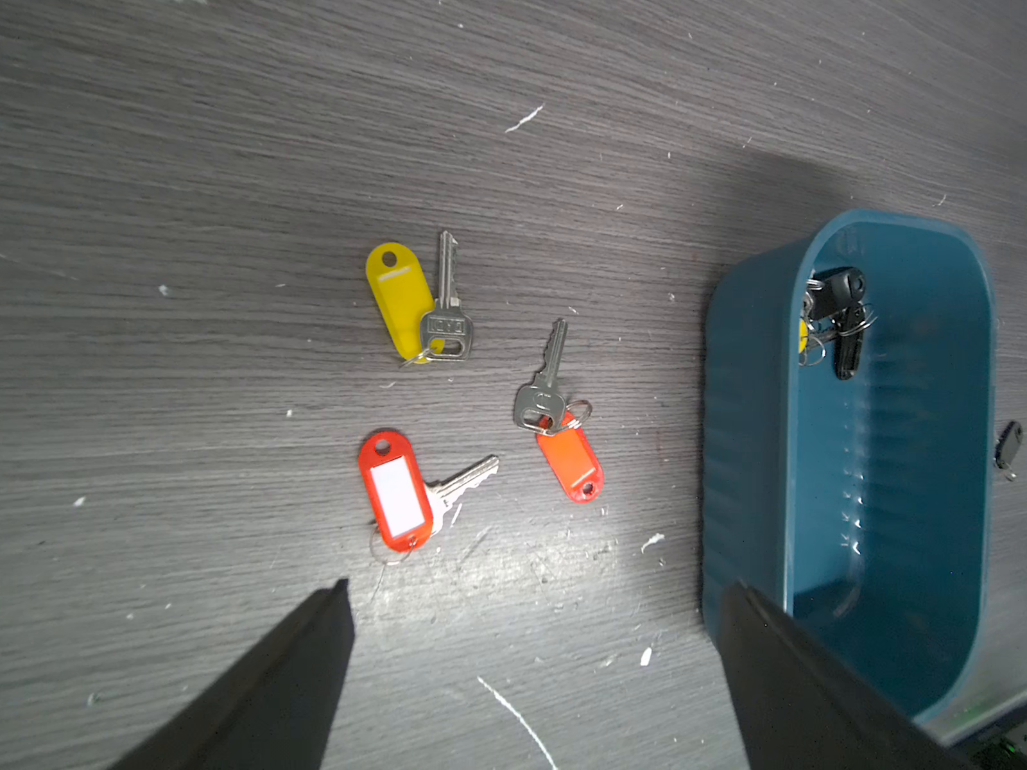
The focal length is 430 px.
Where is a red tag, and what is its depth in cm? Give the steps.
Position in the image: (385, 458)
Edges: (378, 433), (415, 549)
Span in the image = sqrt((415 - 378)**2 + (549 - 433)**2) = 122 px
Actual span ~ 4.9 cm
Distance = focal length * actual span / span in the image = 430 * 4.9 / 122 = 17.3 cm
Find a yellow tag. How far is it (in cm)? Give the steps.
Position in the image: (398, 282)
Edges: (379, 308), (429, 289)
Span in the image = sqrt((429 - 379)**2 + (308 - 289)**2) = 53 px
Actual span ~ 2.2 cm
Distance = focal length * actual span / span in the image = 430 * 2.2 / 53 = 17.8 cm
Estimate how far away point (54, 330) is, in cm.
14.3
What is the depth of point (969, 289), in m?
0.238
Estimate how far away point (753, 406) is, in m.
0.202
